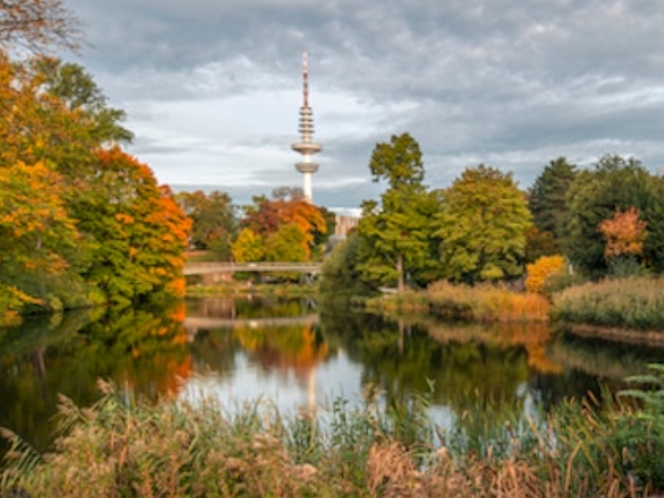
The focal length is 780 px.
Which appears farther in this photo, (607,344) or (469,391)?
(607,344)

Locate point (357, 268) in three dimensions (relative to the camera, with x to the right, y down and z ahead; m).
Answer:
(1.89, 1.37, 50.88)

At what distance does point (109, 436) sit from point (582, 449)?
12.2ft

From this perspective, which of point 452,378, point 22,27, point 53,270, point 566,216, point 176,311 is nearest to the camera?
point 22,27

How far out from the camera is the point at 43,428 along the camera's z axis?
1393cm

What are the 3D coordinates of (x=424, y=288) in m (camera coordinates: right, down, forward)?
(5.79, 2.46, 47.27)

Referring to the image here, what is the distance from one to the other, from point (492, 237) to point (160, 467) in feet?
123

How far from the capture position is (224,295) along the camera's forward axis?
60790 mm

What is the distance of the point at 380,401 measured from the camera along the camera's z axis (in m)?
8.48

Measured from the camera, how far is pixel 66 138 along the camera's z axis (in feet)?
73.9

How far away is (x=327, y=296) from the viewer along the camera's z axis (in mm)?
53930

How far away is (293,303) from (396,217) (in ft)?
38.8

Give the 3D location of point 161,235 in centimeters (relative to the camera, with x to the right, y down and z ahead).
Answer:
(-742, -46, 3807)

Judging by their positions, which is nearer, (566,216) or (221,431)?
(221,431)

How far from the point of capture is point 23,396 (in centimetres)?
1690

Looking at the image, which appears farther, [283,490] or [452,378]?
[452,378]

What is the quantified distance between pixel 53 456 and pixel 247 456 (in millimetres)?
1700

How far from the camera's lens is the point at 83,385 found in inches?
726

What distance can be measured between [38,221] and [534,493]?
29.9 ft

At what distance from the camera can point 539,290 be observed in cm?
3505

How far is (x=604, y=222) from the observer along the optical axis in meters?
31.2

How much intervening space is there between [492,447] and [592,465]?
3.14 ft

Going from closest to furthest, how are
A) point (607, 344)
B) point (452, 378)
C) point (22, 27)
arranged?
point (22, 27) < point (452, 378) < point (607, 344)
